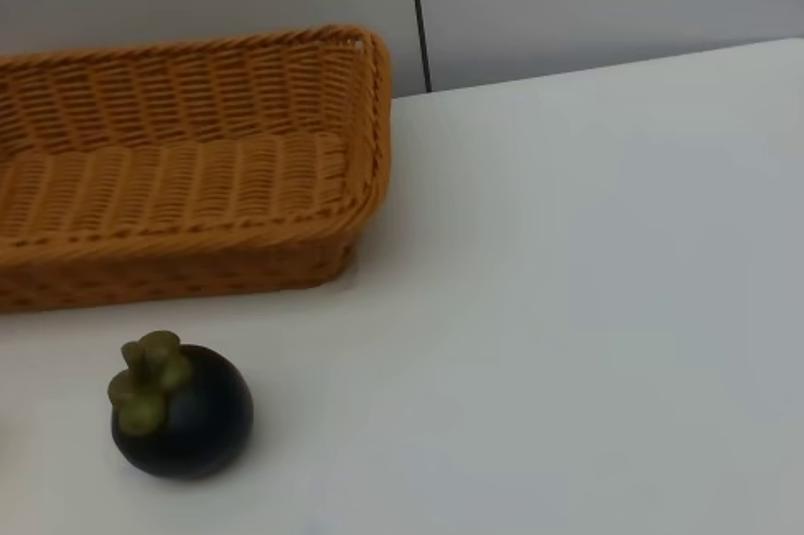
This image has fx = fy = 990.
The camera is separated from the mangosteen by 44.3 cm.
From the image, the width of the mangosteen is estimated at 6.6 cm.
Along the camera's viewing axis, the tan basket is 64.3 cm out.
